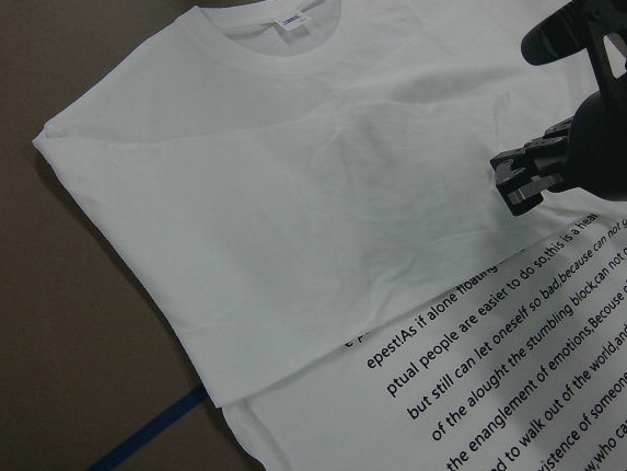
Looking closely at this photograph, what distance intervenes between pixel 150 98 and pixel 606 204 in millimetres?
416

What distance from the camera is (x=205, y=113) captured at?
0.441 meters

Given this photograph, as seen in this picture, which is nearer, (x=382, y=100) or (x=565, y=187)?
(x=565, y=187)

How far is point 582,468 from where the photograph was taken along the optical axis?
365 mm

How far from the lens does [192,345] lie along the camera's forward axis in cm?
35.7

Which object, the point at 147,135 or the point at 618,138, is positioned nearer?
the point at 618,138

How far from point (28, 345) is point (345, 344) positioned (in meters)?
0.216

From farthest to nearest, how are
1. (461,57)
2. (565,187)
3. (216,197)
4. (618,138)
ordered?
(461,57), (216,197), (565,187), (618,138)

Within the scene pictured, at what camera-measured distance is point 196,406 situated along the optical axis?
344 millimetres

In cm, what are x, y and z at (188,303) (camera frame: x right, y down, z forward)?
(-9.0, 4.9, 36.9)

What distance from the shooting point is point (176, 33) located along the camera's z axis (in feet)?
1.543

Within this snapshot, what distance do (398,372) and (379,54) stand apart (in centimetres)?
30.8

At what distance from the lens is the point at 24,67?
17.01 inches

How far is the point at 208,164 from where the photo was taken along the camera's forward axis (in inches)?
16.59

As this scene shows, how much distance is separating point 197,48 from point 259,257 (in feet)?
0.700

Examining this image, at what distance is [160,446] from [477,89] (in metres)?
0.419

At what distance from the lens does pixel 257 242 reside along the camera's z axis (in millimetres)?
397

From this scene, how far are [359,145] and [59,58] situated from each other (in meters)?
0.270

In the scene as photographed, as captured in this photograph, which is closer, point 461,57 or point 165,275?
point 165,275

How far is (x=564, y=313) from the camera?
0.413 m

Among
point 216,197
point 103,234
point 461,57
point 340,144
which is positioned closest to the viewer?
point 103,234

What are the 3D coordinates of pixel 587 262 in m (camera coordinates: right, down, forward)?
(0.235, 0.023, 0.434)

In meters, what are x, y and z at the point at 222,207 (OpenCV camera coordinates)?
(-0.072, -0.022, 0.407)
